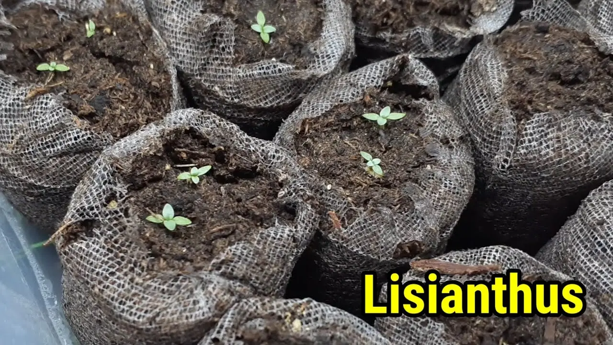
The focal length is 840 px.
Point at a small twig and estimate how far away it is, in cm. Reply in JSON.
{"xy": [453, 268], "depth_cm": 14.0}
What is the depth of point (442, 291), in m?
0.138
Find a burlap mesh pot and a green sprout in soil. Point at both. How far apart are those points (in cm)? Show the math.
Burlap mesh pot: pixel (383, 222), depth: about 14.8 cm
Green sprout in soil: pixel (168, 218), depth: about 13.9 cm
Gap in the image plane: about 3.7 cm
Depth gap = 14.8 - 13.9 = 0.9 cm
Total distance = sqrt(gap in the image plane^2 + depth gap^2) = sqrt(3.7^2 + 0.9^2) = 3.8 cm
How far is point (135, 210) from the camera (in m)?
0.141
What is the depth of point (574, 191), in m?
0.164
